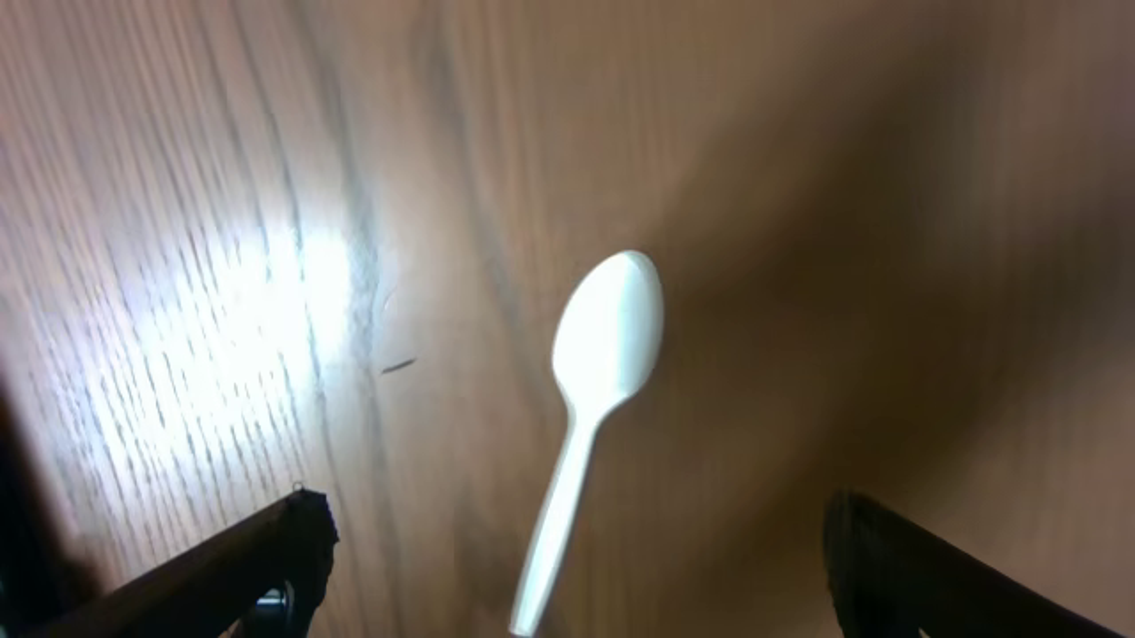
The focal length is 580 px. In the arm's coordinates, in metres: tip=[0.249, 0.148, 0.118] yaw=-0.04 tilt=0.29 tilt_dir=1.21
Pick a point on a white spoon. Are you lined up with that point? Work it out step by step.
White spoon: pixel (609, 334)
Spot straight below the gripper: (538, 344)
Gap right in the image ~ 0.027 m
Gap up in the image ~ 0.005 m
Image right, in the arm's axes = (cos(yaw), sin(yaw)) = (cos(-0.04), sin(-0.04)) = (0.999, -0.040)
Image up, in the arm's axes = (-sin(yaw), cos(yaw)) = (0.040, 0.999)
Move = gap right * image right + gap up * image up = 0.027 * (0.999, -0.040) + 0.005 * (0.040, 0.999) = (0.027, 0.004) m
Goal = tip + move = (0.249, 0.148) + (0.027, 0.004) = (0.276, 0.152) m
Length of the move = sqrt(0.027**2 + 0.004**2) = 0.027 m
Lined up (within 0.02 m)? 0.027 >= 0.02, so no
